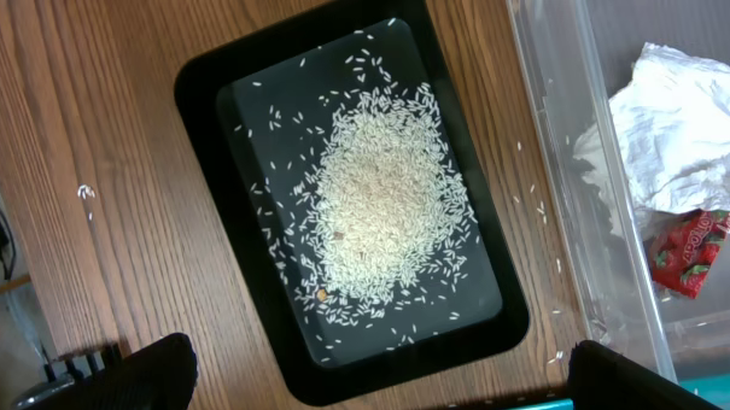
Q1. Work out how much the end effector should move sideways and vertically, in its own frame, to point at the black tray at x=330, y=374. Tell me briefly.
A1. Shift 4 cm to the left and 19 cm down.

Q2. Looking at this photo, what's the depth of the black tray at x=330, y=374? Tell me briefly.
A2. It's roughly 33 cm from the lens.

